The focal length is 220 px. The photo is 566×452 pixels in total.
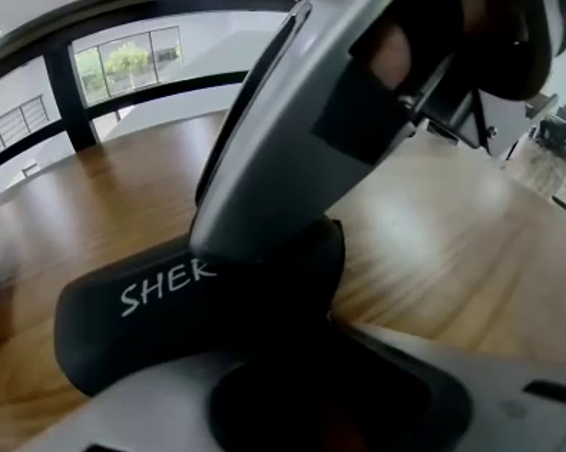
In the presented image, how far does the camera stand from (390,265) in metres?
0.14

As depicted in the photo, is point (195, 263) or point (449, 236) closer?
point (195, 263)

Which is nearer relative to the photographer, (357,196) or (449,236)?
(449,236)

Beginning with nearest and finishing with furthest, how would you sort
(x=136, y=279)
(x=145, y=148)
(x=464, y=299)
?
1. (x=136, y=279)
2. (x=464, y=299)
3. (x=145, y=148)

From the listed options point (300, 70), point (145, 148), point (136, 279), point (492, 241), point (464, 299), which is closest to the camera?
point (300, 70)

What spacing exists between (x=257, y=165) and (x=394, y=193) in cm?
18.4

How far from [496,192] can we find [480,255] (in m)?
0.14

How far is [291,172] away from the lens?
0.06 meters

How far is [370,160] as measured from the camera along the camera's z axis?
0.198 feet

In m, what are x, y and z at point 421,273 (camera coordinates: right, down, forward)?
(0.095, 0.035, 0.129)

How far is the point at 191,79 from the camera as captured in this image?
467 millimetres

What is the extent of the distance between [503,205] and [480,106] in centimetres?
20.8

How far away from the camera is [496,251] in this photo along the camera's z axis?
0.13m

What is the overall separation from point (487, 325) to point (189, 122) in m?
0.52

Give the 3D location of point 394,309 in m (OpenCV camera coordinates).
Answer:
(0.065, 0.052, 0.114)

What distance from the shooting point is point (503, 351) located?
0.08 metres

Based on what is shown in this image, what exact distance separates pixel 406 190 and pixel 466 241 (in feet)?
0.27

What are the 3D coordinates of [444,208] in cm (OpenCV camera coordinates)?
(16.0, -1.7, 17.7)

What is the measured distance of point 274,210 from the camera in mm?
74

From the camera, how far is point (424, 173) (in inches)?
8.93

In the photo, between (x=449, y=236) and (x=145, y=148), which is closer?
(x=449, y=236)

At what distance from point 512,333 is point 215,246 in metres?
0.18

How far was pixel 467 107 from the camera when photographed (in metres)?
0.07
